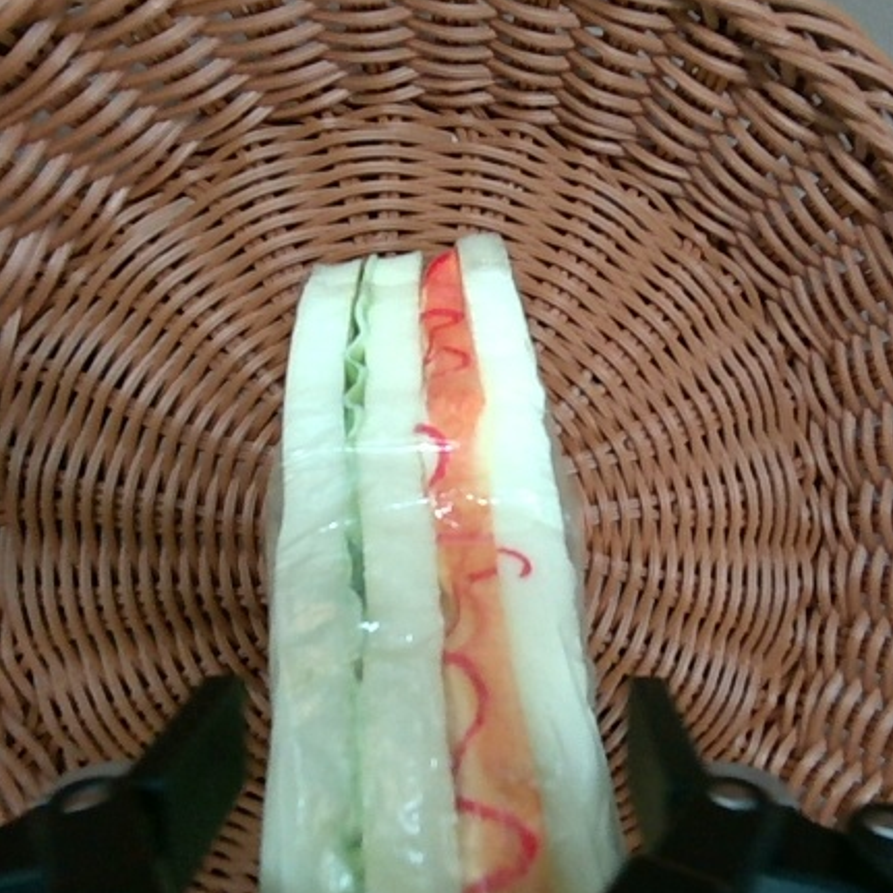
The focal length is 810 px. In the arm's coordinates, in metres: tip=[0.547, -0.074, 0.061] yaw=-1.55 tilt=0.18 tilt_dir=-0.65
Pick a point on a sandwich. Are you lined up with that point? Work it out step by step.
Sandwich: pixel (429, 626)
Where the gripper would land: (441, 705)
Offset right in the picture ≈ -0.003 m
Offset up in the picture ≈ 0.024 m
Picture right, in the arm's axes = (cos(yaw), sin(yaw)) = (cos(-1.55), sin(-1.55)) = (0.021, -1.000)
Picture up, in the arm's axes = (-sin(yaw), cos(yaw)) = (1.000, 0.021)
Move = offset right * picture right + offset up * picture up = -0.003 * (0.021, -1.000) + 0.024 * (1.000, 0.021) = (0.024, 0.004) m
Target = tip + move = (0.547, -0.074) + (0.024, 0.004) = (0.571, -0.070) m
Length of the move = sqrt(0.024^2 + 0.004^2) = 0.024 m
Lined up (within 0.02 m)? 0.024 >= 0.02, so no
